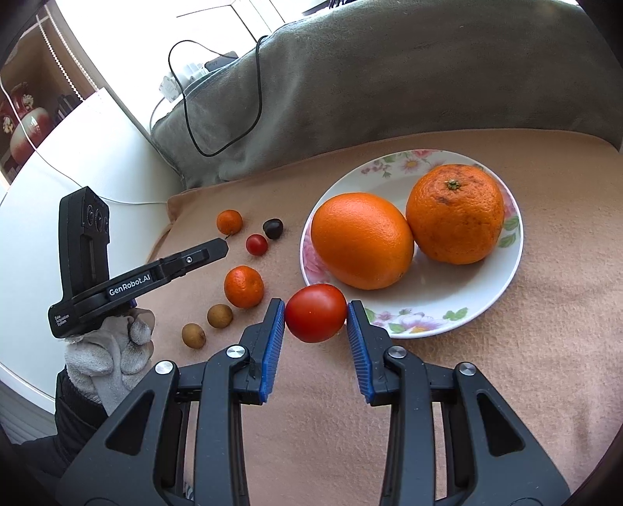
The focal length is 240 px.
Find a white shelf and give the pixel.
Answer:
(97, 155)

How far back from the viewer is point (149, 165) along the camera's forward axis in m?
0.43

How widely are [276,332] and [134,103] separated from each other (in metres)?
0.59

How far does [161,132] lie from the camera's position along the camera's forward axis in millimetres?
383

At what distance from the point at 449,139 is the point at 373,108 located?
0.10 meters

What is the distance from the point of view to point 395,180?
222 millimetres

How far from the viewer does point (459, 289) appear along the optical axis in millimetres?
133

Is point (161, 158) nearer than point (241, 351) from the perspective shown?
No

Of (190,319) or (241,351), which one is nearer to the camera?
(241,351)

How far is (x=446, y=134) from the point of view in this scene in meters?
0.23

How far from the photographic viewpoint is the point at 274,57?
8.58 inches

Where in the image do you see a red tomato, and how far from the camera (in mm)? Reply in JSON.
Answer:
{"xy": [315, 312], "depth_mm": 111}

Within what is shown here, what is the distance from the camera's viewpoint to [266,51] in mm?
215

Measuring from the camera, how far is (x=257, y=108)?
0.931ft

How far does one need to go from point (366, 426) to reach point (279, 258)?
185 millimetres

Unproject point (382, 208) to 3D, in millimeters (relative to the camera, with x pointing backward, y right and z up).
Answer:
(-150, 45, 24)

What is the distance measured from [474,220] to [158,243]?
1.835 ft

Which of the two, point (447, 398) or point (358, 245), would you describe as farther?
point (358, 245)

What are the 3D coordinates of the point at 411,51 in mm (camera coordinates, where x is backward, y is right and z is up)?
(-164, 98, 193)
